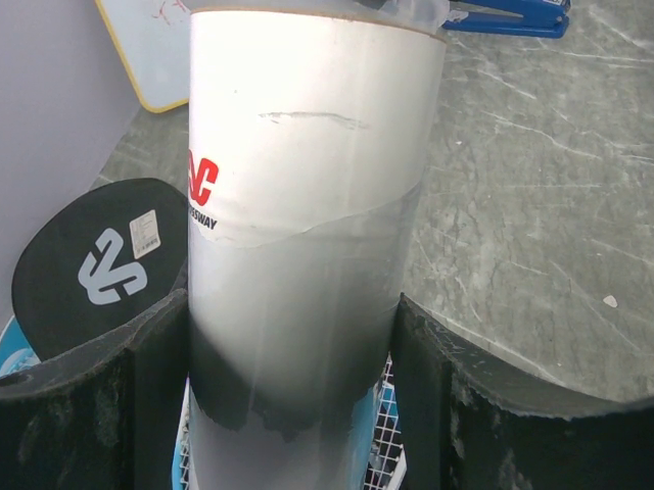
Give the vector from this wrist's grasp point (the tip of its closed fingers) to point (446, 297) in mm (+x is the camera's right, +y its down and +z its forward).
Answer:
(117, 29, 249)

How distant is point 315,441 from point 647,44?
0.58 m

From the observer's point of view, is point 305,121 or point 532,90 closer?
point 305,121

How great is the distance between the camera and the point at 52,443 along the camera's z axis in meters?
0.06

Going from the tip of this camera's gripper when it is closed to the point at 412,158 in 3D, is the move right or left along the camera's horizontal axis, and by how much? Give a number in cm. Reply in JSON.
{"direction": "right", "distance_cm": 3.0}

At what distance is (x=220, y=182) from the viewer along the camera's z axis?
97mm

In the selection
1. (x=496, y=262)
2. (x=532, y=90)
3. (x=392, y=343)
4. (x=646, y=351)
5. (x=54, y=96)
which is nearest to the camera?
(x=392, y=343)

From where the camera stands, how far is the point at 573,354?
34.7cm

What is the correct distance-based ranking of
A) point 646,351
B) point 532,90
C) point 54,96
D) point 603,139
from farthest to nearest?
point 54,96 > point 532,90 > point 603,139 > point 646,351

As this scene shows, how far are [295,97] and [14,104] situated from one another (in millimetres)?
580

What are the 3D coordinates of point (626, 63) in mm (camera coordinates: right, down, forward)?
(323, -196, 483)

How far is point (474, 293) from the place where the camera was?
0.39 metres

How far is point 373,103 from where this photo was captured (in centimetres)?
9.0

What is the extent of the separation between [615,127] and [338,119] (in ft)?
1.52

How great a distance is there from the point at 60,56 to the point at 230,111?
0.61m

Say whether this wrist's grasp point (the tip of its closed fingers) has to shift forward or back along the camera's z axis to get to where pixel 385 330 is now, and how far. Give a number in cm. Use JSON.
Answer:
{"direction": "back", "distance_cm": 3.0}

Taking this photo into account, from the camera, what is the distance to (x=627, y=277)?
367mm

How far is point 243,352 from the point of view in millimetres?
108

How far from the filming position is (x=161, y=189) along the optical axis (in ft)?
1.75

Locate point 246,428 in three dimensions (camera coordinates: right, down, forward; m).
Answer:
(-0.021, 0.048, 0.115)

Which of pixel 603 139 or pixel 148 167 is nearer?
pixel 603 139

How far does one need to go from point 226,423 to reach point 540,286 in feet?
1.11

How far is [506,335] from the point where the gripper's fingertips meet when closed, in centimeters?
27.6

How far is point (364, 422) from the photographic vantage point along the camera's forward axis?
12.7 centimetres

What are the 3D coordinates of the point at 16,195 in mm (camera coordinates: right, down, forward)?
(-381, -61, 525)

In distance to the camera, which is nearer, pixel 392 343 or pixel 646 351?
pixel 392 343

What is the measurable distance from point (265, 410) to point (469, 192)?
15.15 inches
